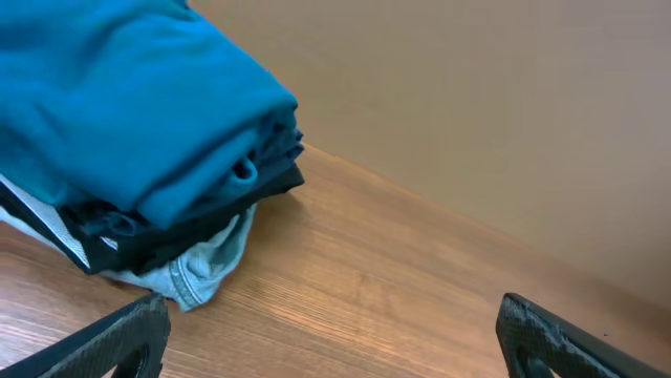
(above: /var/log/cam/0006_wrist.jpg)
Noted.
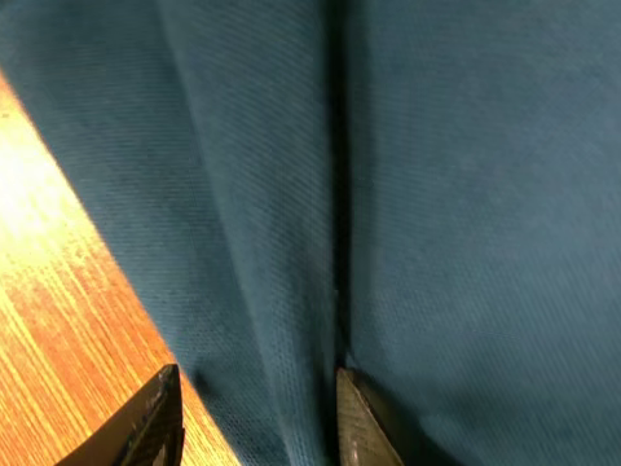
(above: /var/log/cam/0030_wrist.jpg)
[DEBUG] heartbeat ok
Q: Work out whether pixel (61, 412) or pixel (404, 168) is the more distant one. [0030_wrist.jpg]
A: pixel (61, 412)
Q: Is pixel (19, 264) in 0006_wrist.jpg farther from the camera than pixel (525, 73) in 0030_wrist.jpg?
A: yes
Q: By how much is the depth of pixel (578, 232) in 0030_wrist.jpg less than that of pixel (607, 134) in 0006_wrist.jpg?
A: 17.7 inches
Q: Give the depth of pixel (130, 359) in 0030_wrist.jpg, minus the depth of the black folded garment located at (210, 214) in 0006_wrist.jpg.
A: -6.2 inches
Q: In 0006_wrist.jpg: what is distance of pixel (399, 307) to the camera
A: 14.4 inches
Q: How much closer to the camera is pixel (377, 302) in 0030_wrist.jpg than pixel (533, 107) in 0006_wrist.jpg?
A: 17.2 inches
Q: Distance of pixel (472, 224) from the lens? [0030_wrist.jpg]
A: 3.8 inches
